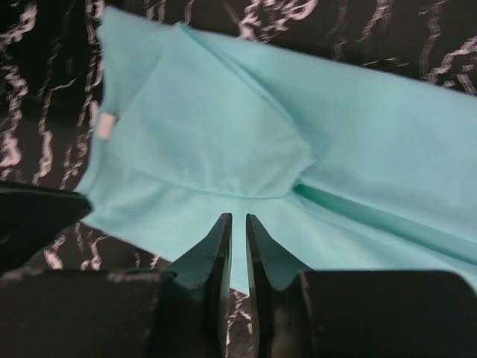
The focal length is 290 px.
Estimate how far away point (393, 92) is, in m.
0.22
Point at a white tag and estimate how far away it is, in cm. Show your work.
Position in the image: (106, 122)
Edges: (102, 138), (109, 114)
Apparent size = sqrt((109 - 102)^2 + (138 - 114)^2) = 25 px
Physical size ≈ 2.5 cm
Depth = focal length * physical size / apparent size = 290 * 2.5 / 25 = 29.0 cm
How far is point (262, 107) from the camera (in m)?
0.24
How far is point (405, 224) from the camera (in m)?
0.23
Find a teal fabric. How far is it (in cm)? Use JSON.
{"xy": [352, 160], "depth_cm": 23.9}
